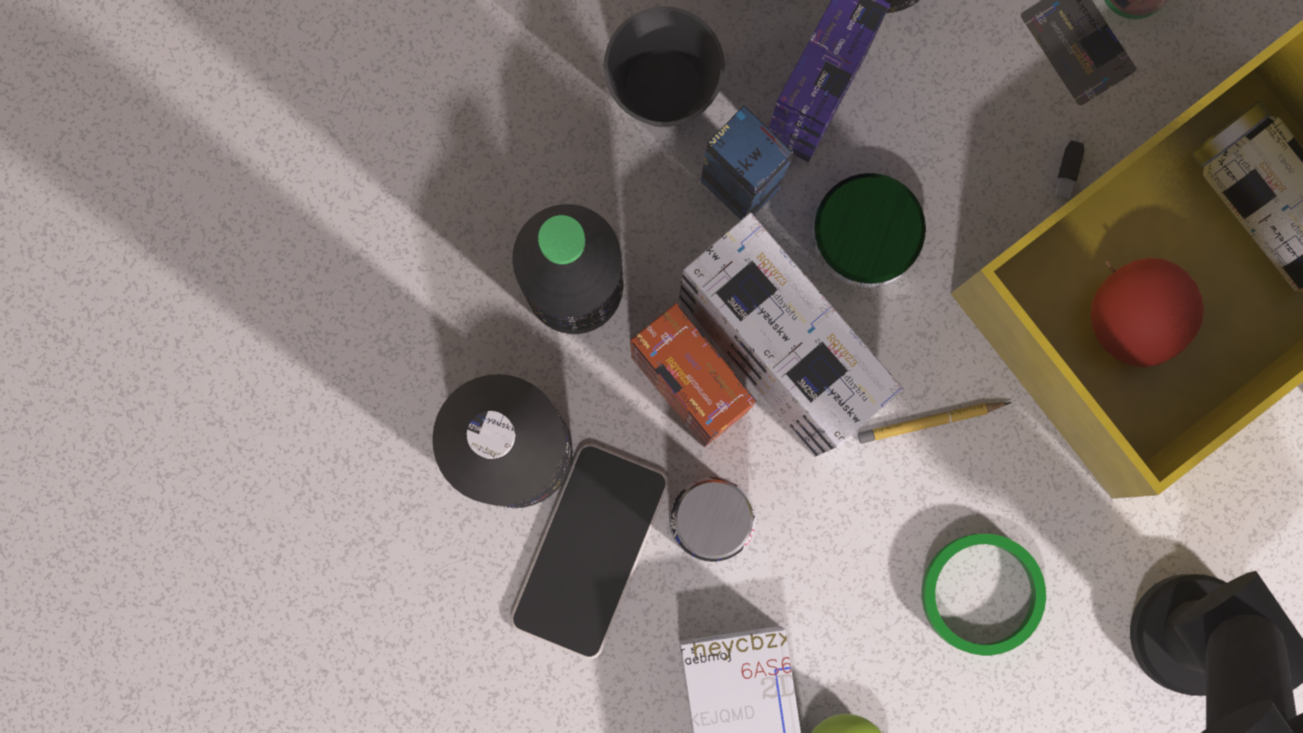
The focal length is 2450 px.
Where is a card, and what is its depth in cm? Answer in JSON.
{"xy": [1079, 46], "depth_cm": 190.1}
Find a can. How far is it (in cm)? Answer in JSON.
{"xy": [868, 230], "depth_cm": 185.6}
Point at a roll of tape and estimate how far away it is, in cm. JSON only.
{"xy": [1035, 589], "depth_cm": 185.0}
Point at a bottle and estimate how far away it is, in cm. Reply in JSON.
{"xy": [502, 442], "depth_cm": 156.8}
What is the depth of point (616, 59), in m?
1.844
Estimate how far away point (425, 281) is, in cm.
188.7
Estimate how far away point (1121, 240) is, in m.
1.889
